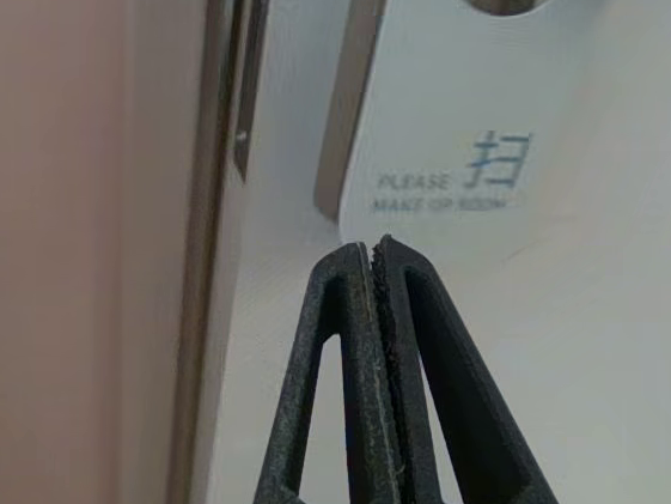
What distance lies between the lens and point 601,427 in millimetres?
573

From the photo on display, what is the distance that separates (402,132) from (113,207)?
6.92 inches

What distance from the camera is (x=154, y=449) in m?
0.491

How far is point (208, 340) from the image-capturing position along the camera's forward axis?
425 mm

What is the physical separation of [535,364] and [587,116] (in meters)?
0.177

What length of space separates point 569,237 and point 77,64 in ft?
0.903

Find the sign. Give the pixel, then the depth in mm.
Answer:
[455, 103], 307 mm

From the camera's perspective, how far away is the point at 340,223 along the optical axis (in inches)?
12.69

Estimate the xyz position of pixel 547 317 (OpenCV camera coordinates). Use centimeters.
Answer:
(12.9, 4.1, 47.9)

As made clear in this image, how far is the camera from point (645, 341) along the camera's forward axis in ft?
1.723

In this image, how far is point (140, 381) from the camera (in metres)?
0.466

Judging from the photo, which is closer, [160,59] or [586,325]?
[160,59]

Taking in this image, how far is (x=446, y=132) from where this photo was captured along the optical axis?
0.313m

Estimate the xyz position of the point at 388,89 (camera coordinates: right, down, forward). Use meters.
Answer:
(0.019, -0.060, 0.293)

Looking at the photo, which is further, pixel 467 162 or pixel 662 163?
pixel 662 163

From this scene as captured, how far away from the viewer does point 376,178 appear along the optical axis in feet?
1.034

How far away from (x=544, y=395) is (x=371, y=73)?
316mm

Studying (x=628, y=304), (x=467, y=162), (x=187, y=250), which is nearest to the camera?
(x=467, y=162)
